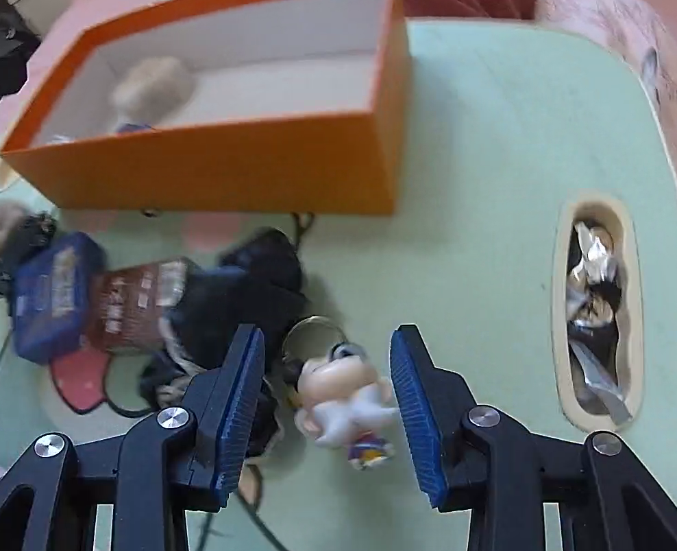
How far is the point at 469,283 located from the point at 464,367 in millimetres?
36

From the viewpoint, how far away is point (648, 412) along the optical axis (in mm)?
127

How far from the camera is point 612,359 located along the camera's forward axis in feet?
0.478

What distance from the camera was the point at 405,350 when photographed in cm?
10.5

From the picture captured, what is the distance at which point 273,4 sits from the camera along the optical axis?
8.85 inches

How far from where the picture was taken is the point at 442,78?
0.744 feet

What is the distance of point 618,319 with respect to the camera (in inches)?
5.91

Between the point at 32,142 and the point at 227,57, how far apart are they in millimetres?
152

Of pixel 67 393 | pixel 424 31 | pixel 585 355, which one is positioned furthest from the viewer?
pixel 424 31

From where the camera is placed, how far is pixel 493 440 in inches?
2.79

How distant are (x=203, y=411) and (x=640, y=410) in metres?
0.152

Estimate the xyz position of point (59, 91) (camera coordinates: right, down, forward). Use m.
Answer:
(-0.204, -0.129, 0.242)

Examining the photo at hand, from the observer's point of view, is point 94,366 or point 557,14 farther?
point 557,14

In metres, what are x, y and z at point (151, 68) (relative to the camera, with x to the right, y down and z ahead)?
(-0.136, -0.148, 0.262)

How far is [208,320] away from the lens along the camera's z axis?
5.70 inches

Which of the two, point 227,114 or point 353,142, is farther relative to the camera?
point 227,114

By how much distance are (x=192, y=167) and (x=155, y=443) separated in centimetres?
14.6

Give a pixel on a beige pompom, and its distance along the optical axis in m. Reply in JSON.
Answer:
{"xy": [0, 228], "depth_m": 0.232}
